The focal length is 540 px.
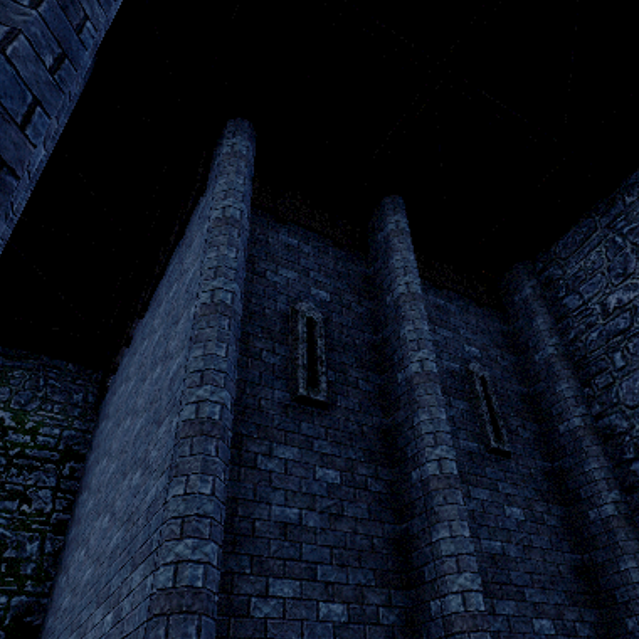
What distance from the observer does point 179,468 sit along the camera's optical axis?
16.0 ft

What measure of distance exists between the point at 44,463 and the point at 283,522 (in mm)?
8303

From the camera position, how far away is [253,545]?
18.1 ft

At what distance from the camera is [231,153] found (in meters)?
8.07

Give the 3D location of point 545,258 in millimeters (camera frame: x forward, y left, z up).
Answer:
(10966, -4714, 1263)

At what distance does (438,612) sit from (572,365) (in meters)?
5.62

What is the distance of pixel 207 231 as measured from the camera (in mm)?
7216

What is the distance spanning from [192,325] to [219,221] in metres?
1.64

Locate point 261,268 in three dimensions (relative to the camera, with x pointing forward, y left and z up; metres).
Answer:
(8.09, 0.84, 0.75)

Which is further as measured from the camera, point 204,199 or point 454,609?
point 204,199

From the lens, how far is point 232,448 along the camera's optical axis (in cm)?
606

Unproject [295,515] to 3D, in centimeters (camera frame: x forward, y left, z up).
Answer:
(594, 26, -218)

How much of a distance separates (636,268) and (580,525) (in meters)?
4.41

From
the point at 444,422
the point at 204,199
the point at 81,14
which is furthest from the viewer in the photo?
the point at 204,199

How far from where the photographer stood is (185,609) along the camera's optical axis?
4.08 metres

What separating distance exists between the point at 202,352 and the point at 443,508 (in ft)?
10.6

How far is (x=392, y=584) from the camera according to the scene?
6.02 meters

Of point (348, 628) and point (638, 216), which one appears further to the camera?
point (638, 216)

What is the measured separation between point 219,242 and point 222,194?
100cm

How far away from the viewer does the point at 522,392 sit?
9.65 metres

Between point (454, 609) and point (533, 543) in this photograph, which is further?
point (533, 543)

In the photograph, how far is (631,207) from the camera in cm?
946

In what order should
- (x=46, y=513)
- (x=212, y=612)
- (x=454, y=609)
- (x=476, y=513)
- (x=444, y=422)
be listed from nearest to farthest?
(x=212, y=612)
(x=454, y=609)
(x=444, y=422)
(x=476, y=513)
(x=46, y=513)
